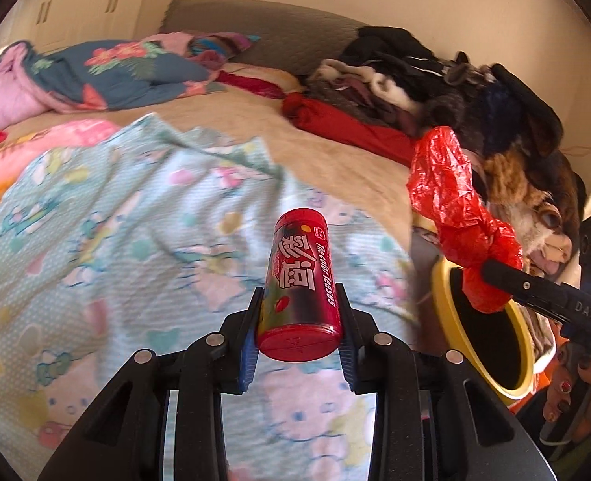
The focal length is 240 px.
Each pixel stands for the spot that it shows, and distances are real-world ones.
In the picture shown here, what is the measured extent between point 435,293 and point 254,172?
31.2 centimetres

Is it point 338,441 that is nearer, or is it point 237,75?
point 338,441

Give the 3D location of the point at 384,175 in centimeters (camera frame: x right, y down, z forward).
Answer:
(23.4, -17.0, 59.5)

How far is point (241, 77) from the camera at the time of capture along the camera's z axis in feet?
3.349

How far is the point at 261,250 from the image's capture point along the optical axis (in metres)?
0.262

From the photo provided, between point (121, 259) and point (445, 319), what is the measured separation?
0.346 metres

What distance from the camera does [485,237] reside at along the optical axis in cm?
13.9

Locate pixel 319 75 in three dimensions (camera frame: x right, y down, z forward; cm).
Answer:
(8.8, -60.5, 74.3)

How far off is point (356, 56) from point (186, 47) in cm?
87.2

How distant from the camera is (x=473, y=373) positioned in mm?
50

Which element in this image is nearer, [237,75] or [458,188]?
[458,188]

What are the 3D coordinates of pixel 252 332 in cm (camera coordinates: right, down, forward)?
(-1.6, 3.5, 8.6)

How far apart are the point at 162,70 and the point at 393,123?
84.2cm

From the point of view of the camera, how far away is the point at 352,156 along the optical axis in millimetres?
633

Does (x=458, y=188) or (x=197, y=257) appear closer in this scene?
(x=458, y=188)

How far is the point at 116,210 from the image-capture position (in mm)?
201

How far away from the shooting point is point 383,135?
72.6 cm

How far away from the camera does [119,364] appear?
12.7 centimetres

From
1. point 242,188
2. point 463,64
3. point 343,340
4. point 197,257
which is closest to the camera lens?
point 343,340

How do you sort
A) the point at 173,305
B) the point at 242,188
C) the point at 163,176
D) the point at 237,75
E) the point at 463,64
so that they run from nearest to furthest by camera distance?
1. the point at 173,305
2. the point at 163,176
3. the point at 242,188
4. the point at 463,64
5. the point at 237,75

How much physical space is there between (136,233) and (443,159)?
27.7cm

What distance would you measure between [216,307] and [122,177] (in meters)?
0.202

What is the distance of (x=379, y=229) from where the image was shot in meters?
0.325
